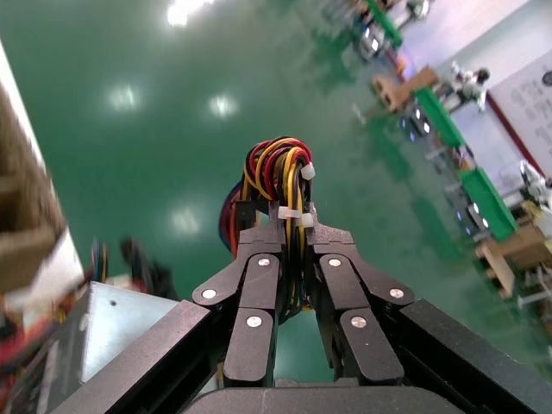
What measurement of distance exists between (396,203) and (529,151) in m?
3.576

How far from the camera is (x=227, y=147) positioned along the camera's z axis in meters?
2.475

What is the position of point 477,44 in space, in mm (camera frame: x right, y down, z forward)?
(3268, -2641, 6163)

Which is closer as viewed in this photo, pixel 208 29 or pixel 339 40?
pixel 208 29

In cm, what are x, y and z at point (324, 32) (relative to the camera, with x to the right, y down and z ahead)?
(65.7, -236.2, 511.0)

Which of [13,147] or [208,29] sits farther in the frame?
[208,29]

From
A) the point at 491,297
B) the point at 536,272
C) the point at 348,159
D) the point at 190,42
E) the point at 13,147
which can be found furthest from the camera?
the point at 536,272

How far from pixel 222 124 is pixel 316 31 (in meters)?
3.061

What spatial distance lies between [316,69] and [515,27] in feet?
12.588

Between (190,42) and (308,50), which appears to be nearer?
(190,42)

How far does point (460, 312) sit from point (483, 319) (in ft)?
1.982

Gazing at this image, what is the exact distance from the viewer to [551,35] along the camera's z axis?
5718 millimetres

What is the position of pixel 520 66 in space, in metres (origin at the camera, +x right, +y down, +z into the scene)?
(3.840, -2.203, 5.970)

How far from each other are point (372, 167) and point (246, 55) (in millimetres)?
1768

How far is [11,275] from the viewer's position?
0.448m

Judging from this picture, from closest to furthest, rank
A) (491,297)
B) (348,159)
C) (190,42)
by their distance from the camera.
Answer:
1. (190,42)
2. (348,159)
3. (491,297)

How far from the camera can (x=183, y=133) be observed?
2226 millimetres

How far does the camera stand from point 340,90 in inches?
176.21

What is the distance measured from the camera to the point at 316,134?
3.496 metres

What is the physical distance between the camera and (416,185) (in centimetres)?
480.1

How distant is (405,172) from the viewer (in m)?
4.755

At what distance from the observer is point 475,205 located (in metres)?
5.664

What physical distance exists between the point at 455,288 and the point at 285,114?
266.4cm
